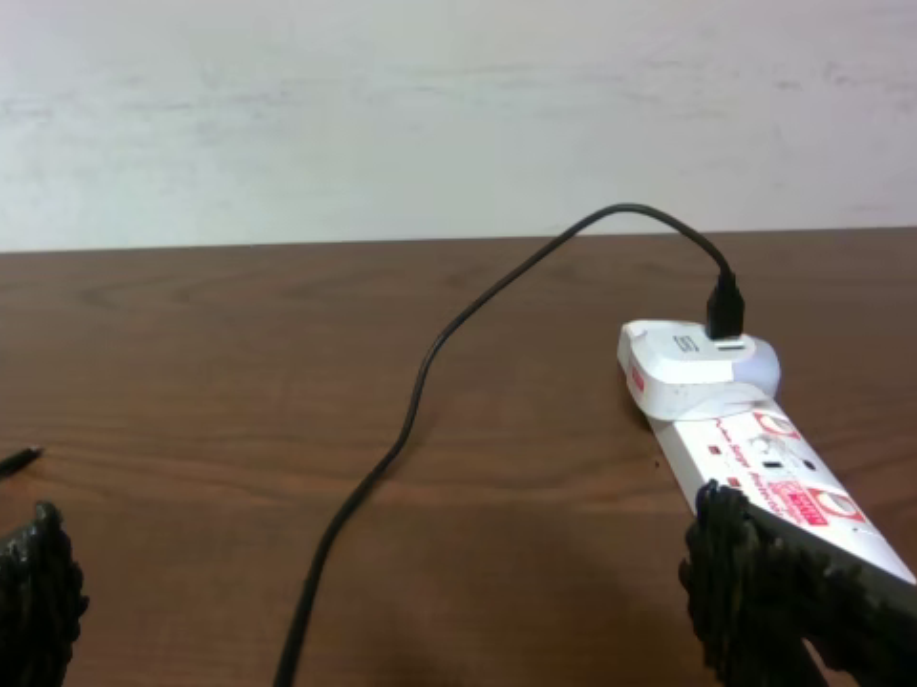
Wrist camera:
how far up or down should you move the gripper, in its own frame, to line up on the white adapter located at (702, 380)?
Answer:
Down: 7.6 cm.
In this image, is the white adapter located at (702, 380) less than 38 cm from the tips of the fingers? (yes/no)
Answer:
Yes.
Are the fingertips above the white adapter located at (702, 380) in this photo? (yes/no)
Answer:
No.
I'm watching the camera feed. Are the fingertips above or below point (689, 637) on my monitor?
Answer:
Above.
